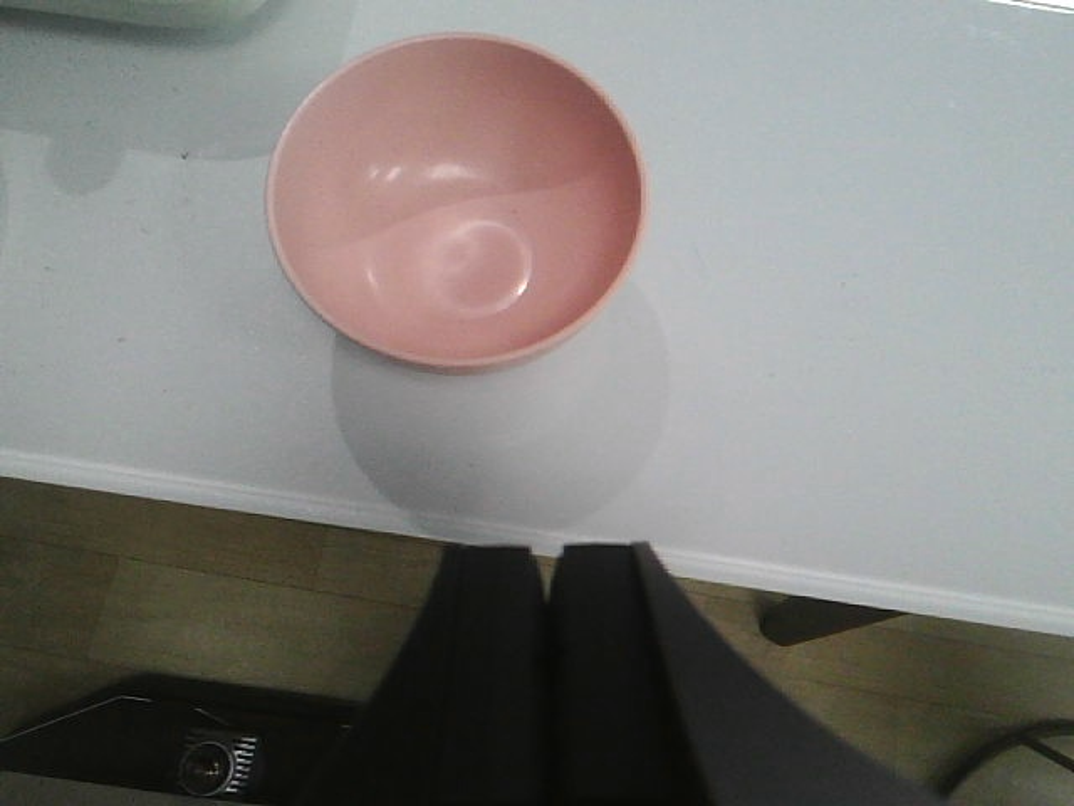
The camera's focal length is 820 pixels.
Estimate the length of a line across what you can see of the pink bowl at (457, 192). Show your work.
Physical size ≈ 13.4 cm
Edges: (267, 201), (643, 201)
Apparent size = 643 - 267 = 376 px
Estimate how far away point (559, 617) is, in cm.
9.5
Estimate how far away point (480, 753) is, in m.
0.071
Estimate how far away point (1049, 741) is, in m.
1.042
